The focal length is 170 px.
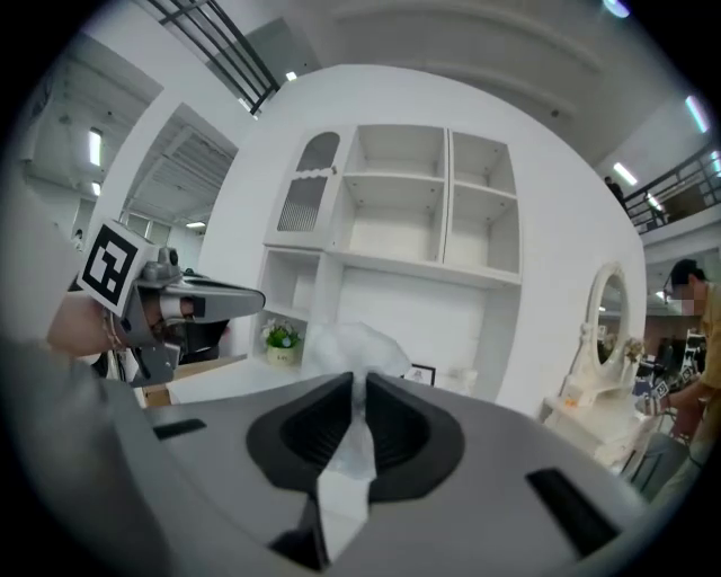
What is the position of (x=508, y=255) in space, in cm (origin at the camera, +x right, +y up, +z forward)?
(54.7, 12.6, 51.2)

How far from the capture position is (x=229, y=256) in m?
1.001

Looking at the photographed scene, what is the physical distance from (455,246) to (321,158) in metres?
0.719

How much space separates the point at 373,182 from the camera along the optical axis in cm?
60.8

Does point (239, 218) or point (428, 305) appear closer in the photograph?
point (428, 305)

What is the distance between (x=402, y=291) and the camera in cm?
76.4

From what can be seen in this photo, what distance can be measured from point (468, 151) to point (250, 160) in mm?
1575

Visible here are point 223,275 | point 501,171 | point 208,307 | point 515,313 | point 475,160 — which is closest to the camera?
point 208,307

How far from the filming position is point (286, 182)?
646mm

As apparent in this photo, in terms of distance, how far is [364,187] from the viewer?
0.657 meters

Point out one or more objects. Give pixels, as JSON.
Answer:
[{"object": "wad", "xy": [354, 343]}]

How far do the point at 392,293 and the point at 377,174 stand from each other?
1.659ft

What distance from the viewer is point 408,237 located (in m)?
0.770

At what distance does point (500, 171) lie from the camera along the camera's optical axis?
54.5cm

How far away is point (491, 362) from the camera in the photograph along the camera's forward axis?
1.738 ft

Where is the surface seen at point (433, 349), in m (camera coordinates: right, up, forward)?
(0.325, -0.278, 0.718)

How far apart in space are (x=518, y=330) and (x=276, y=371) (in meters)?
0.898

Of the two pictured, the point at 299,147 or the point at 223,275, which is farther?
the point at 223,275
